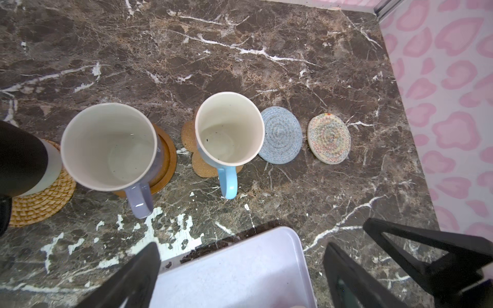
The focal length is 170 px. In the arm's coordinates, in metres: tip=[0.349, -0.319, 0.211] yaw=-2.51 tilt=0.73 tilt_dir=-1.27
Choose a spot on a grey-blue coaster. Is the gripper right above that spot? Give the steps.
Grey-blue coaster: pixel (281, 134)
Going straight down, the gripper lands at: (204, 214)
Gap right in the image ≈ 0.141 m
Gap up in the image ≈ 0.133 m
Image right, in the arm's axes = (cos(yaw), sin(yaw)) = (cos(-2.51), sin(-2.51)) = (-0.807, -0.590)
Image up, in the arm's axes = (-sin(yaw), cos(yaw)) = (0.590, -0.807)
Move = gap right × image right + gap up × image up = 0.141 × (-0.807, -0.590) + 0.133 × (0.590, -0.807) = (-0.035, -0.191) m
New position = tip + move = (0.349, -0.319) + (-0.035, -0.191) = (0.314, -0.510) m
Distance to move = √((-0.035)² + (-0.191)²) = 0.194 m
Lined up (within 0.02 m)? 0.194 ≥ 0.02, so no
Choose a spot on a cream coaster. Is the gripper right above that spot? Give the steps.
Cream coaster: pixel (328, 141)
Going straight down, the gripper lands at: (204, 214)
Gap right in the image ≈ 0.250 m
Gap up in the image ≈ 0.129 m
Image right, in the arm's axes = (cos(yaw), sin(yaw)) = (cos(-2.51), sin(-2.51)) = (-0.807, -0.590)
Image up, in the arm's axes = (-sin(yaw), cos(yaw)) = (0.590, -0.807)
Move = gap right × image right + gap up × image up = 0.250 × (-0.807, -0.590) + 0.129 × (0.590, -0.807) = (-0.126, -0.252) m
New position = tip + move = (0.349, -0.319) + (-0.126, -0.252) = (0.223, -0.571) m
Distance to move = √((-0.126)² + (-0.252)²) = 0.282 m
Lined up (within 0.02 m)? 0.282 ≥ 0.02, so no
